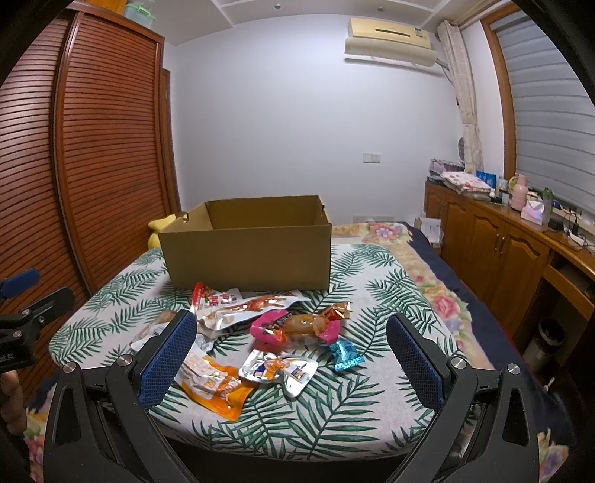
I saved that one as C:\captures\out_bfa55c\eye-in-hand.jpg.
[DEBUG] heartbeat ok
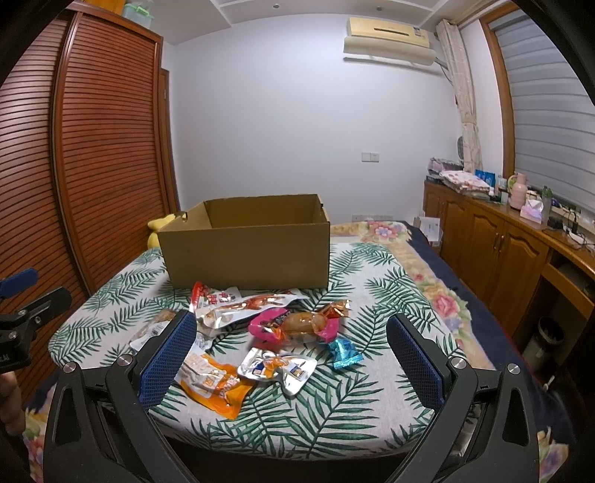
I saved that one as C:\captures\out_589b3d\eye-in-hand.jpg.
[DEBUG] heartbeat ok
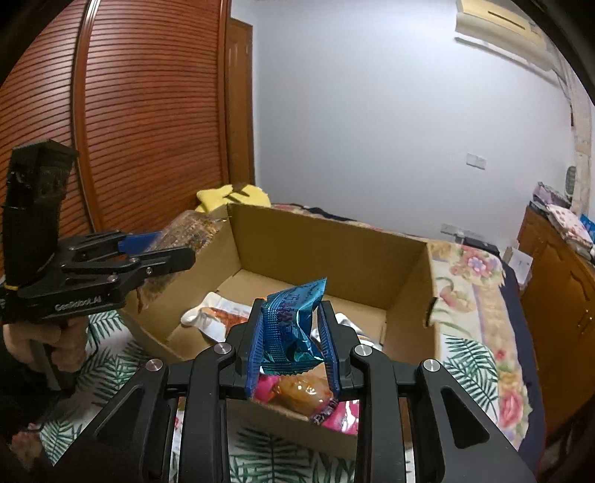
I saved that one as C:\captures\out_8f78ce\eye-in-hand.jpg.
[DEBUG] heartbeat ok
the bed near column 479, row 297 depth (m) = 0.661
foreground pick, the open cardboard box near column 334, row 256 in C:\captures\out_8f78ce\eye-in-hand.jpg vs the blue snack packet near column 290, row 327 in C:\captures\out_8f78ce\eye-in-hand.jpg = blue snack packet
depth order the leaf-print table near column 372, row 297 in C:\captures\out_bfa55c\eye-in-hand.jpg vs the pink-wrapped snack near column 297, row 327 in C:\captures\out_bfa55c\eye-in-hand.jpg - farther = leaf-print table
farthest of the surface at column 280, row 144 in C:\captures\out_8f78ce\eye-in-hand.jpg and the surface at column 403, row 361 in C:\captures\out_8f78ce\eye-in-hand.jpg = surface at column 280, row 144 in C:\captures\out_8f78ce\eye-in-hand.jpg
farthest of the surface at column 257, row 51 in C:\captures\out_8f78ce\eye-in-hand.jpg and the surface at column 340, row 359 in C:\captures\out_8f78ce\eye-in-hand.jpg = surface at column 257, row 51 in C:\captures\out_8f78ce\eye-in-hand.jpg
